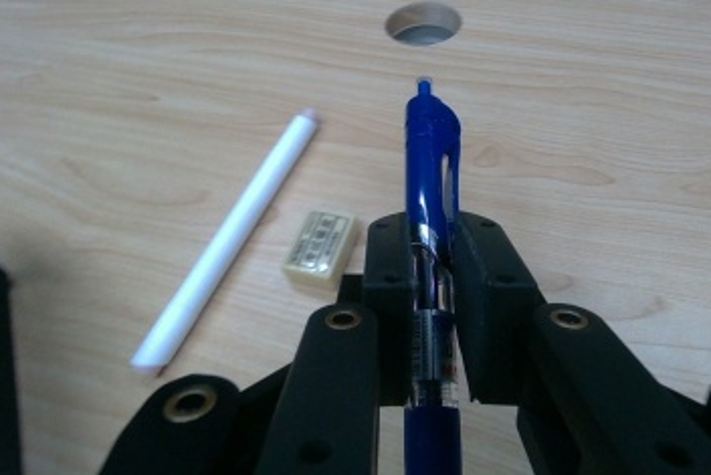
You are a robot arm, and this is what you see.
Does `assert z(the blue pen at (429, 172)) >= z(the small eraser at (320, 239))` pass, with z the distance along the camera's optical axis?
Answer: no
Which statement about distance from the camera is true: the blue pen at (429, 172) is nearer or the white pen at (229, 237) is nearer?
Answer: the blue pen is nearer
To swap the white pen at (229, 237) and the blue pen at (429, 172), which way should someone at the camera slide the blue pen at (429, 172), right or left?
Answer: left
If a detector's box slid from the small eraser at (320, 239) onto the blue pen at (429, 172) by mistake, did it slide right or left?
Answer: right
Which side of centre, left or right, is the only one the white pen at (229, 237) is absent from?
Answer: right
